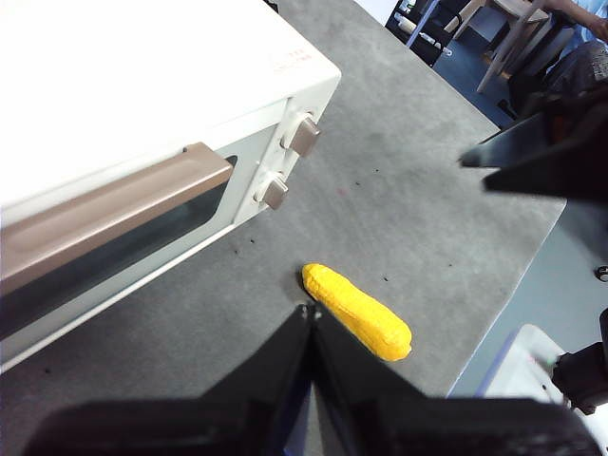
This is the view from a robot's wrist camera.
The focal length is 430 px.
Q: how far do the fingers have to go forward to get to the corn at pixel (355, 311)
(A) 269 millimeters
(B) 133 millimeters
A: (A) 269 millimeters
Q: Is the corn at pixel (355, 311) positioned to the left or right of the gripper in this frame?
(A) right
(B) left
A: (A) right
